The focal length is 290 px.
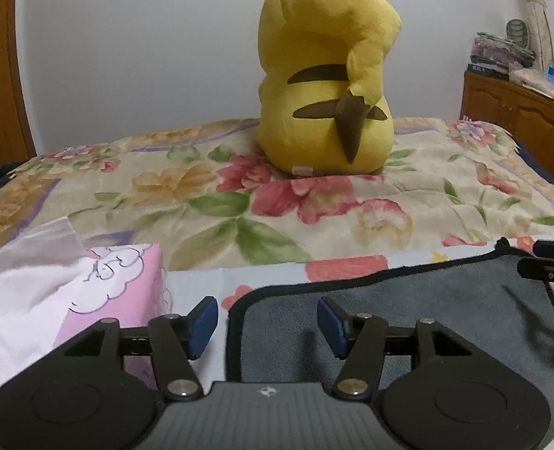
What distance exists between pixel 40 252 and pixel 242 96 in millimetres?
1326

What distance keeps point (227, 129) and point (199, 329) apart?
0.578m

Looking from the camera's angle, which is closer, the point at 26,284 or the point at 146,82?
the point at 26,284

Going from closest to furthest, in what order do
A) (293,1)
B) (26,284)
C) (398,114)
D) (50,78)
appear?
(26,284)
(293,1)
(50,78)
(398,114)

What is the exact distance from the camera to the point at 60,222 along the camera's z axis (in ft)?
0.427

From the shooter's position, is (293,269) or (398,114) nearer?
(293,269)

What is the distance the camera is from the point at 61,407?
0.039 m

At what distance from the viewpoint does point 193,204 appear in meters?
0.372

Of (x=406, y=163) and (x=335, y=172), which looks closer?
(x=335, y=172)

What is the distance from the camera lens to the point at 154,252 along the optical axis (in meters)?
0.173

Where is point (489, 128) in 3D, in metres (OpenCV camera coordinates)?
(0.694, -0.321, 0.710)

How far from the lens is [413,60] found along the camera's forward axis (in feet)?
4.194

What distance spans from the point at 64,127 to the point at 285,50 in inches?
55.74

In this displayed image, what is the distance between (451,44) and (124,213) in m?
1.842

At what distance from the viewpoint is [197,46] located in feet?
3.652

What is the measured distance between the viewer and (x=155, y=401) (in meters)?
0.052

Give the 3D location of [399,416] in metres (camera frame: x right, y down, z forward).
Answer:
(0.026, 0.039, 0.046)

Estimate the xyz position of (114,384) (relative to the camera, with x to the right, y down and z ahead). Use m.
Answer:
(-0.039, 0.038, 0.052)

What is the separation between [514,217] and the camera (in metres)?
0.346

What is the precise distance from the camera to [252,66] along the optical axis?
121.0cm

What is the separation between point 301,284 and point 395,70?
5.080ft

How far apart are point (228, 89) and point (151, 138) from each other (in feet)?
2.584

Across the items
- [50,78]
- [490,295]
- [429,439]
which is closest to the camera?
[429,439]
